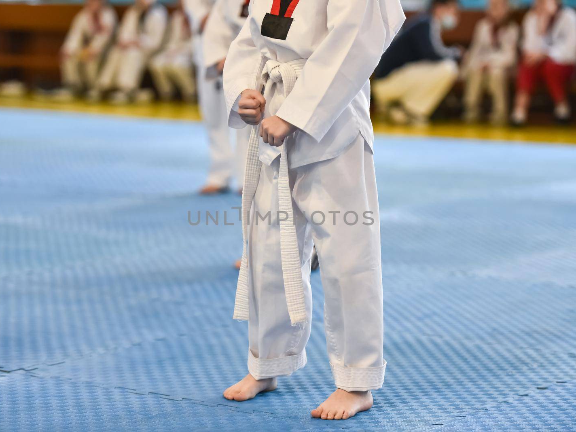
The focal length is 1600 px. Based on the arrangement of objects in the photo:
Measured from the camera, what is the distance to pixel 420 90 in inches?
668

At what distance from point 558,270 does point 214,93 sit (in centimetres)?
311

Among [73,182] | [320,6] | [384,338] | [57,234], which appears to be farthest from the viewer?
[73,182]

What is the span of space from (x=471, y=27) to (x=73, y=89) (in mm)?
7210

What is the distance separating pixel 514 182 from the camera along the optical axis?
9812 millimetres

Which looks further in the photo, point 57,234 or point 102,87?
point 102,87

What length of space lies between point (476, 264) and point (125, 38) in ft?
52.2

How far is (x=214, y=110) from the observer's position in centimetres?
878

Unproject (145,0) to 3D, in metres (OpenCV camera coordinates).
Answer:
(-1.92, -2.89, 21.40)

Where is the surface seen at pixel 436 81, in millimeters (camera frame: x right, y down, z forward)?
(1550, -1403, 16665)

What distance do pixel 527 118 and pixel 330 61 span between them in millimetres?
14888

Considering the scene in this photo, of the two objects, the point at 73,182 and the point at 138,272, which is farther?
the point at 73,182

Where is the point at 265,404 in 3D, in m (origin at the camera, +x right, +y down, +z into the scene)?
(-0.05, 0.43, 3.68)

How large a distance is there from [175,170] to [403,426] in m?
7.46

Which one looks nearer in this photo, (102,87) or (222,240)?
(222,240)

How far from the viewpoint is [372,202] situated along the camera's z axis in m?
3.49

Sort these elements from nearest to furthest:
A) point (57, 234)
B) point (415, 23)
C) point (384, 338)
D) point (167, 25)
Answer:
point (384, 338), point (57, 234), point (415, 23), point (167, 25)

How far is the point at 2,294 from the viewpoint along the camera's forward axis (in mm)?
5339

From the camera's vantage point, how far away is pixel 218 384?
3.94 meters

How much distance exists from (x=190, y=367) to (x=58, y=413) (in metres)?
0.66

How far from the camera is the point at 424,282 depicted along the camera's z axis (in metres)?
5.73

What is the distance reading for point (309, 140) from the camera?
11.1ft

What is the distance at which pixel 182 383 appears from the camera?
394 centimetres
